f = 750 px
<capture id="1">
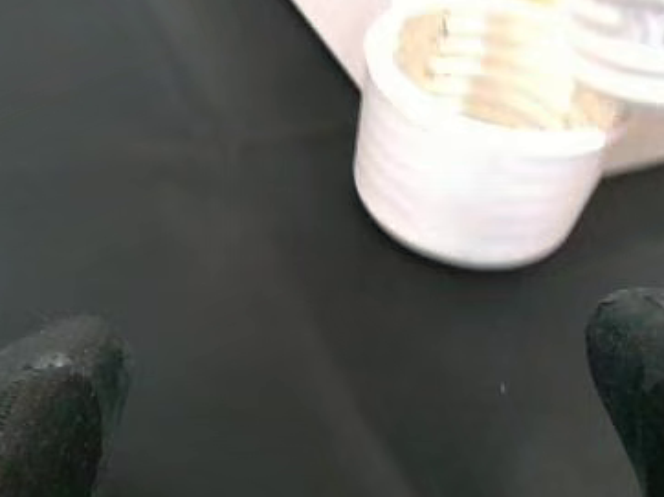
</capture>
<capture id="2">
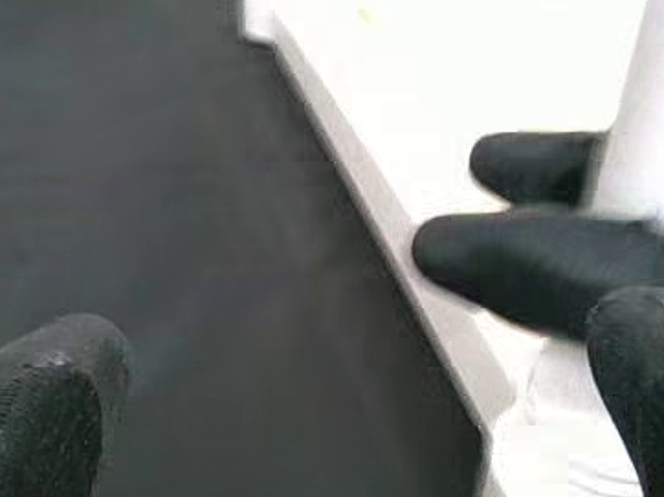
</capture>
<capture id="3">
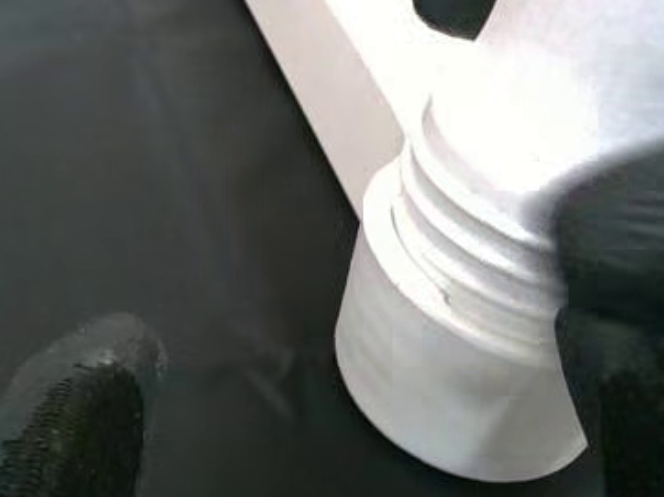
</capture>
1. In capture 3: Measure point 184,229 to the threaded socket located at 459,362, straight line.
8.9 cm
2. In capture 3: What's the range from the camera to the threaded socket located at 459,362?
11.9 cm
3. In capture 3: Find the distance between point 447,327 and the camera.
11.7 cm
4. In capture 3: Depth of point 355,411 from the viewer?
15.6 cm
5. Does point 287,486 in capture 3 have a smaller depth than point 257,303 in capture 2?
yes
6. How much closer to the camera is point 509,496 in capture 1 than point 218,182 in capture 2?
24.5 cm
